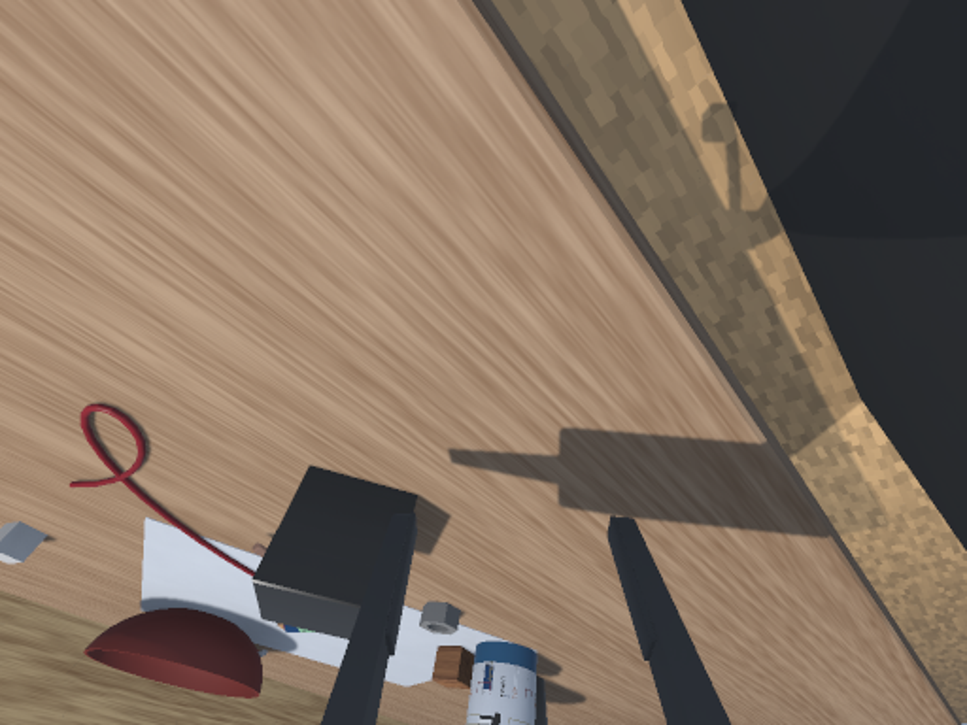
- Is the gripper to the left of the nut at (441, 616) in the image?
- No.
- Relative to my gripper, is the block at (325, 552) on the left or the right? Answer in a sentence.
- To bring the tool in line with the block at (325, 552), nudge it left.
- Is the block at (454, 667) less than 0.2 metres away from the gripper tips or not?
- No.
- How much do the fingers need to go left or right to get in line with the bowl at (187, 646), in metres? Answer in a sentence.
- Measured left/right from the fingertips, the bowl at (187, 646) sits 0.27 metres left.
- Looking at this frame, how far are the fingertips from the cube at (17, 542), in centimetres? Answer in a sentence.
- The straight-line distance between the gripper tips and the cube at (17, 542) is 40 centimetres.
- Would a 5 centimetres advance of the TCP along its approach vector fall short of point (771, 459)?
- No.
